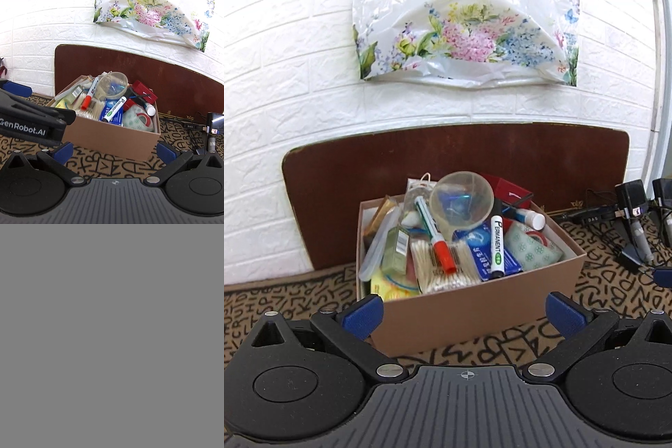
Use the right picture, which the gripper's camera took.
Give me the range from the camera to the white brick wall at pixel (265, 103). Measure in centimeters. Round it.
34 centimeters.
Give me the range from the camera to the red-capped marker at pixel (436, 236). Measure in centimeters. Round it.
31 centimeters.
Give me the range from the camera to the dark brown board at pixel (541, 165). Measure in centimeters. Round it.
55 centimeters.
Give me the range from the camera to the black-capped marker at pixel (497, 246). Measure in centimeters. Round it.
32 centimeters.
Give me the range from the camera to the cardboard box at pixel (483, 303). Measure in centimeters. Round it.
30 centimeters.
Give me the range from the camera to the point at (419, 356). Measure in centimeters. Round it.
32 centimeters.
